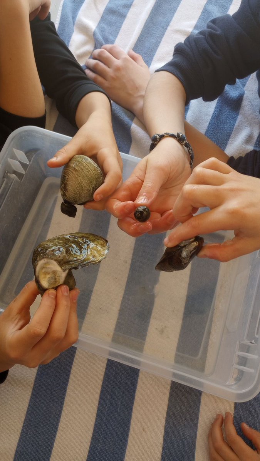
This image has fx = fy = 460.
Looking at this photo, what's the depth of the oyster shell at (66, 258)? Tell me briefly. Approximately 0.545 m.
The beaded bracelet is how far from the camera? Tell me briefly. Approximately 0.633 m.
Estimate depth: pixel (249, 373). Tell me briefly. It's 0.587 m away.
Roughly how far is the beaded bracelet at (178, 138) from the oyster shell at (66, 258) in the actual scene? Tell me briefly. Looks like 0.231 m.
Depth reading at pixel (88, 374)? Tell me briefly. I'd estimate 0.626 m.
